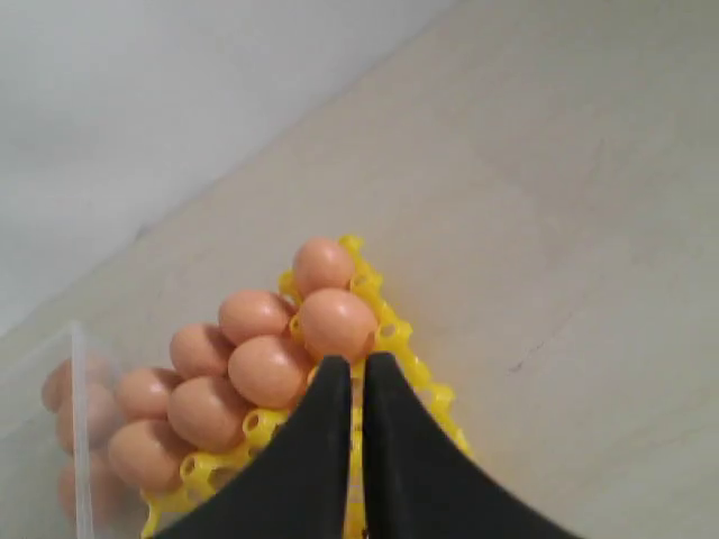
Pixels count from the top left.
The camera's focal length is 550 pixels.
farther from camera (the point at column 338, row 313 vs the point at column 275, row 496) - the point at column 338, row 313
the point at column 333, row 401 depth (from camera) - 9.4 centimetres
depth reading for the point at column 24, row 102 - 51.6 centimetres
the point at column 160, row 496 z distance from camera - 34.0 centimetres
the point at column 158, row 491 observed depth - 33.7 centimetres
